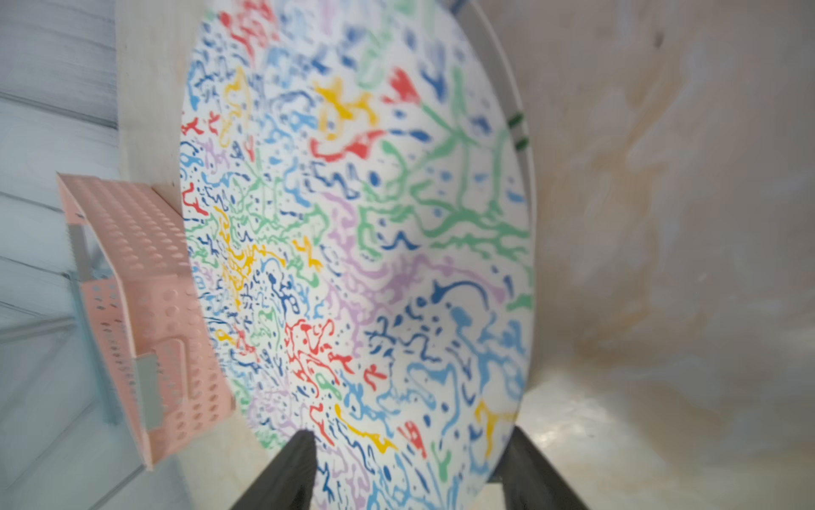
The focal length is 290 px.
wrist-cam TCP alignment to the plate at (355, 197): 2.0 cm to the left, 6.1 cm up
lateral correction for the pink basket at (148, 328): left
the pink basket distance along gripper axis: 11.6 cm
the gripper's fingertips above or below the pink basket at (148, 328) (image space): below
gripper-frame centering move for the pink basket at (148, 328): 20.1 cm to the left, 5.0 cm down
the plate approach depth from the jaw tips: 4.9 cm
